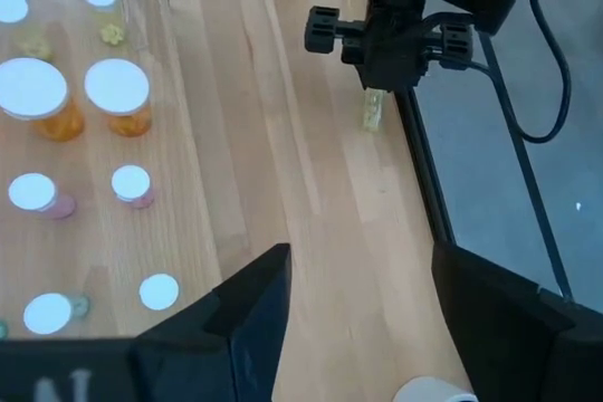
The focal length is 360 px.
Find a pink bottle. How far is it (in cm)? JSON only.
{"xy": [34, 194], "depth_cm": 25.3}
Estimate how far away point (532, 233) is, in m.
1.63
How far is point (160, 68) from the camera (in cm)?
36.3
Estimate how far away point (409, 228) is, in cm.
47.6
